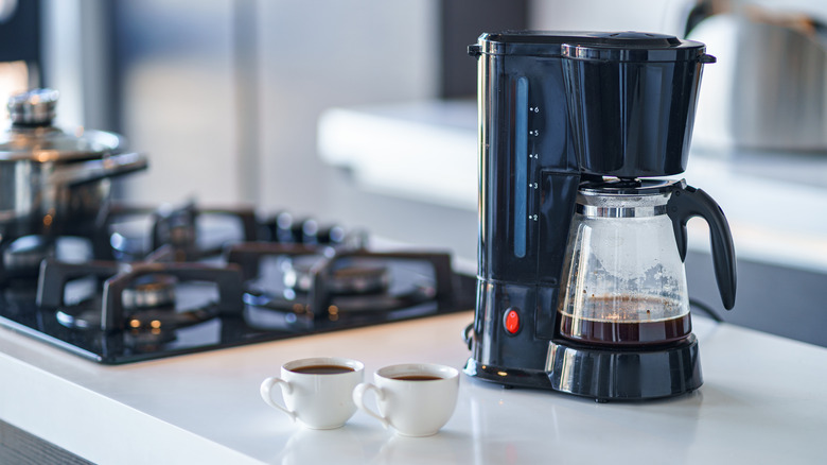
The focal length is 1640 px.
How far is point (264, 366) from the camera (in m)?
1.42
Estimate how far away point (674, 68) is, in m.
1.29
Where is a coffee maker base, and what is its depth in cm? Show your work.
Location: (605, 371)
Edge pixels: (465, 373), (699, 371)
Span in pixels = sqrt((699 - 465)^2 + (373 - 371)^2) = 234 px
Actual span: about 18.8 cm
Distance from the camera = focal length * actual span / span in pixels = 1640 * 18.8 / 234 = 131.8 cm
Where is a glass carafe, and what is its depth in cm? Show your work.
Location: (625, 268)
Edge pixels: (620, 183), (627, 344)
Span in pixels = sqrt((627 - 620)^2 + (344 - 183)^2) = 161 px
Actual span: about 13.1 cm
Distance from the camera = focal length * actual span / span in pixels = 1640 * 13.1 / 161 = 133.4 cm
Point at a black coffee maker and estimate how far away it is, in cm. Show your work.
Location: (588, 213)
Edge pixels: (585, 35), (595, 398)
Span in pixels = sqrt((595 - 585)^2 + (398 - 35)^2) = 363 px
Actual span: about 29.5 cm
Distance from the camera = focal length * actual span / span in pixels = 1640 * 29.5 / 363 = 133.3 cm
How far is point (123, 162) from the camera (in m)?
1.76
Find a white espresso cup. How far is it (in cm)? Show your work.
Location: (411, 397)
Edge pixels: (353, 400), (456, 395)
Span in pixels = sqrt((456 - 353)^2 + (400 - 395)^2) = 103 px
Actual span: about 7.7 cm
Distance from the camera = focal length * actual span / span in pixels = 1640 * 7.7 / 103 = 122.6 cm
